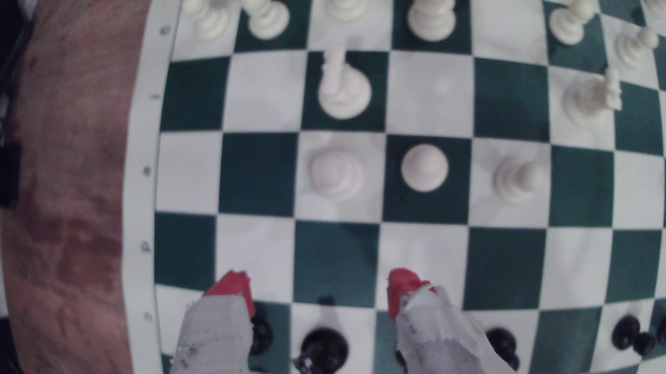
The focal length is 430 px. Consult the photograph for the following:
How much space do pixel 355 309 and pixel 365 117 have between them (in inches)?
3.21

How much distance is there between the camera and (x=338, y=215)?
17.9 cm

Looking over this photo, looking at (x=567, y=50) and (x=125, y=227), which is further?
(x=125, y=227)

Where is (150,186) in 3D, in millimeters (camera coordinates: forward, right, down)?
(191, -98, -4)

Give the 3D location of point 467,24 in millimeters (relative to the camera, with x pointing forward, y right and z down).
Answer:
(174, 53, -78)

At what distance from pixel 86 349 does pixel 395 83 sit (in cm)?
23.1

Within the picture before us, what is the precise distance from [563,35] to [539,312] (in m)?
0.129

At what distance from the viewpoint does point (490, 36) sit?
0.172m

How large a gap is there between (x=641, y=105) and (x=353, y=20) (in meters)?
0.150

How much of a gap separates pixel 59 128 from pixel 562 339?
0.991 ft

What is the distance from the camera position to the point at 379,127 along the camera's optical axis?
0.178 meters

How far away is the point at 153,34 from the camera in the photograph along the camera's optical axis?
0.638 feet

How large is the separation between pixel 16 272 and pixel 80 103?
13.8 cm

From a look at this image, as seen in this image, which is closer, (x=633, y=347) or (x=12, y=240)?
(x=633, y=347)

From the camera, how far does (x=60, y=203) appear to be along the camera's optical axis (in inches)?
7.90

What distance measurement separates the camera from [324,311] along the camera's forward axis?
178mm

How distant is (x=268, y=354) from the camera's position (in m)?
0.181

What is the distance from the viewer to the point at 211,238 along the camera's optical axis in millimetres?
186

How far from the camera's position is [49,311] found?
0.660 ft

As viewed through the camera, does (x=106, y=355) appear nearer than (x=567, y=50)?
No

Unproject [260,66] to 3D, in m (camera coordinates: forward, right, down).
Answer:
(0.185, -0.041, -0.059)
